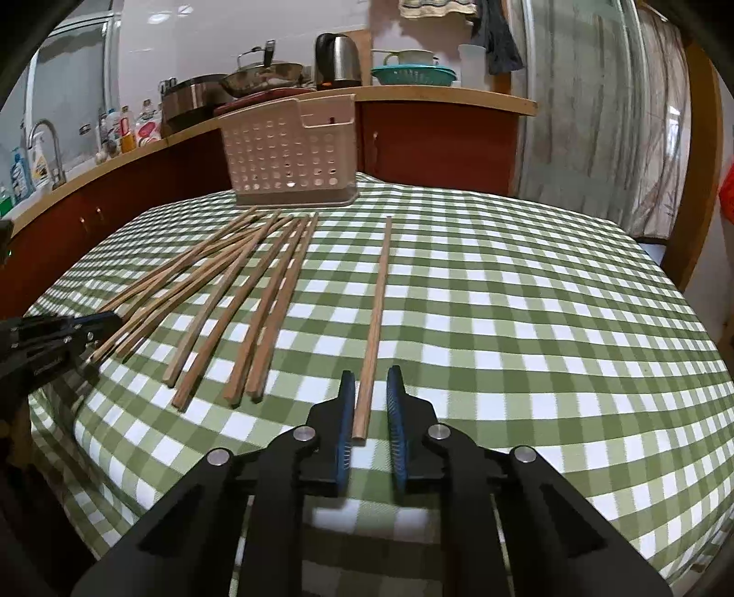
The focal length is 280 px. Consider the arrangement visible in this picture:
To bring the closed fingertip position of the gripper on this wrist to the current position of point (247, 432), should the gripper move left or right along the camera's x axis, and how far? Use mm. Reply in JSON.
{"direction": "left", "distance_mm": 57}

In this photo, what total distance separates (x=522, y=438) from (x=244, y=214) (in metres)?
0.379

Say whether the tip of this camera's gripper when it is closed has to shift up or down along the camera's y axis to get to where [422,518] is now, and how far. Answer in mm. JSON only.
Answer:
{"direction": "down", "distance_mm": 40}

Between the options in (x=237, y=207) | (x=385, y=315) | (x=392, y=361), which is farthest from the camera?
(x=237, y=207)

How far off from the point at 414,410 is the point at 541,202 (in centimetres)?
160.0

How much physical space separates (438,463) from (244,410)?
0.317 ft

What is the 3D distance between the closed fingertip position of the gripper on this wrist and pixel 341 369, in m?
0.019

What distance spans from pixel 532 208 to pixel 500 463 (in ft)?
1.262

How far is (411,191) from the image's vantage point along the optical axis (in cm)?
37.7

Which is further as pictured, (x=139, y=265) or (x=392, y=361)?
(x=139, y=265)

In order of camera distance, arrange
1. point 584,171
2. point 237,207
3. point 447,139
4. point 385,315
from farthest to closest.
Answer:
1. point 584,171
2. point 447,139
3. point 237,207
4. point 385,315

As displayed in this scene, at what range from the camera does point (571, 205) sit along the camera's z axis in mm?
1181

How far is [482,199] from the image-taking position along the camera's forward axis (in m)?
0.351

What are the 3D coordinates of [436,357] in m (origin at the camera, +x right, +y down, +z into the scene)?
(0.035, 0.025, 0.143)

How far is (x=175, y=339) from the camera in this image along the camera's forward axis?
161mm

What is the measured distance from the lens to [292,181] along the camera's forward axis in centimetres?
32.3

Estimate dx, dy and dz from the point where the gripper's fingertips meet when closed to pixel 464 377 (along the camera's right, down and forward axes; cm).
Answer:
(4.7, -0.3, 0.3)

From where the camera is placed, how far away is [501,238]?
0.256 metres

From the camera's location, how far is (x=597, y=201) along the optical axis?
108.9 cm

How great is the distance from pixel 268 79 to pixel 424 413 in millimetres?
1083

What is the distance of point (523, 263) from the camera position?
0.218 meters

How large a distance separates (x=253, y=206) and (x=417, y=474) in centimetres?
39.0

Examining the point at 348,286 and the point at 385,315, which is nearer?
the point at 385,315

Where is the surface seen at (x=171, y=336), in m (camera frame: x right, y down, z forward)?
(-0.140, 0.019, 0.164)

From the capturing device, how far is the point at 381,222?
11.37 inches

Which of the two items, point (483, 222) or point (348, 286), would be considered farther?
point (483, 222)

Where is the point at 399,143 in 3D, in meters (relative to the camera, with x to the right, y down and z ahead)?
(0.074, -0.397, 0.584)
